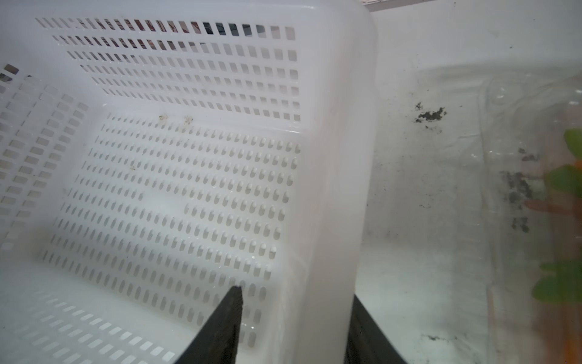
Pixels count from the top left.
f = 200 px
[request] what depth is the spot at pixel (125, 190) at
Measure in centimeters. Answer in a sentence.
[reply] By my estimate, the spot at pixel (125, 190) is 22.2 centimeters from the camera.
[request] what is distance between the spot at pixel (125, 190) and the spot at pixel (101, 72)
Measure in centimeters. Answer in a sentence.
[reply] The segment joining the spot at pixel (125, 190) and the spot at pixel (101, 72) has a length of 11.7 centimeters.
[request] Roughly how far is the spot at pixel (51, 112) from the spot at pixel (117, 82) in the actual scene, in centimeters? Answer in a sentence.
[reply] The spot at pixel (117, 82) lies at a distance from the spot at pixel (51, 112) of about 7.6 centimeters.
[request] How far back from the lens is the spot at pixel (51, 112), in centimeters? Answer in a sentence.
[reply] Along the camera's viewing axis, the spot at pixel (51, 112) is 21.7 centimeters out.
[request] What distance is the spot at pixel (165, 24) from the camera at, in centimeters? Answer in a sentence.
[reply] The camera sees the spot at pixel (165, 24) at a depth of 15.2 centimeters.
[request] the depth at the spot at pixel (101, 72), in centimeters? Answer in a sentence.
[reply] The depth of the spot at pixel (101, 72) is 21.3 centimeters.
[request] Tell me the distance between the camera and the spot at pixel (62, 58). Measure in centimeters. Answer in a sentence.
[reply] The spot at pixel (62, 58) has a depth from the camera of 20.5 centimeters.
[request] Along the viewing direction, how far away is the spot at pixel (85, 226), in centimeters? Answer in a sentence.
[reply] The depth of the spot at pixel (85, 226) is 21.5 centimeters.
